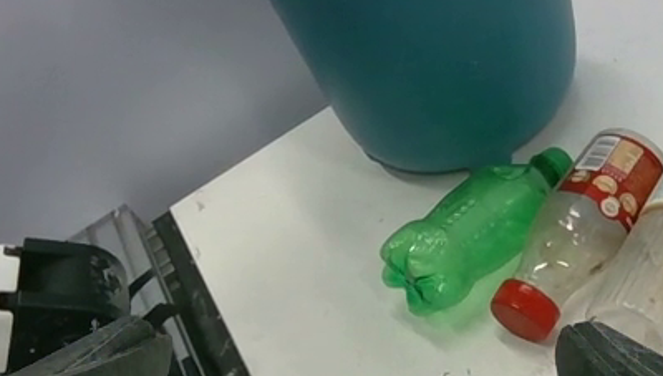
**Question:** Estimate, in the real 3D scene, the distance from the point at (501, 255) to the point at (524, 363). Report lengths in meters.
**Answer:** It comes to 0.073 meters.

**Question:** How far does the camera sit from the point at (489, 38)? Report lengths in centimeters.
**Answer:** Maybe 48.5 centimeters.

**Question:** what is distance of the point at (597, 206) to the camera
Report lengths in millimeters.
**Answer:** Looks like 434 millimeters.

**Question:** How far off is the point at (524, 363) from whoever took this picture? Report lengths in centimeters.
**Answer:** It's about 42.4 centimeters away.

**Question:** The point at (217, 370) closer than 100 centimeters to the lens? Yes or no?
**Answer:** yes

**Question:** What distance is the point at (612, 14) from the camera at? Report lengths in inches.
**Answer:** Maybe 26.1 inches.

